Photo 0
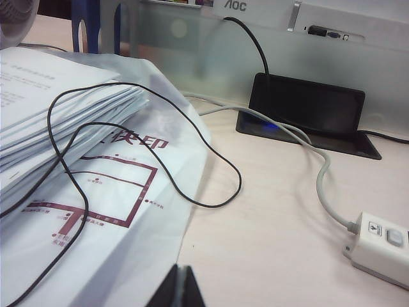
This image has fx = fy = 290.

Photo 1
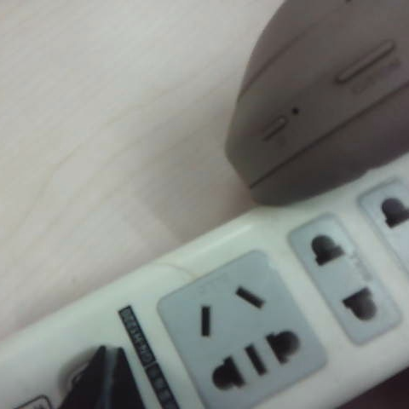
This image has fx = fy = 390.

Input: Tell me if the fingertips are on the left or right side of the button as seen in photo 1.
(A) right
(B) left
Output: (B) left
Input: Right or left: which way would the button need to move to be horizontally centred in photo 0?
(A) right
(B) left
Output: (B) left
